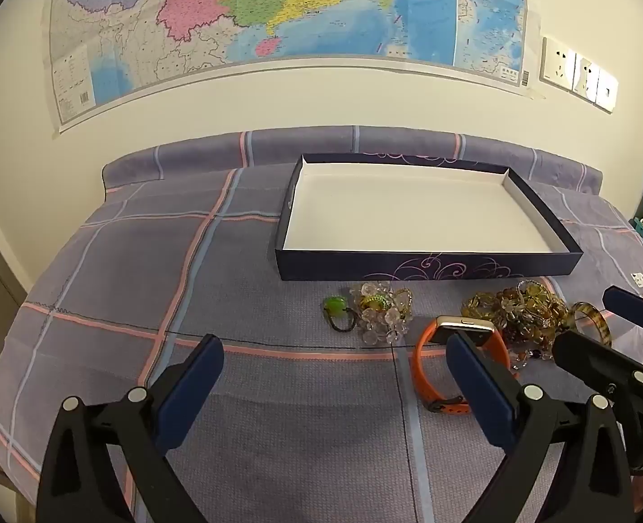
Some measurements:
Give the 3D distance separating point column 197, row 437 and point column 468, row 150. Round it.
Around 49cm
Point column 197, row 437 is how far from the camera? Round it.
Around 13cm
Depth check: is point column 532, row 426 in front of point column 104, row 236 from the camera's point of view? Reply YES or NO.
YES
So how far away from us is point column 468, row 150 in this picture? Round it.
Around 38cm
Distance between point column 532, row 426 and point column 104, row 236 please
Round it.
Around 41cm
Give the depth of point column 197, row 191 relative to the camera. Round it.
Around 33cm
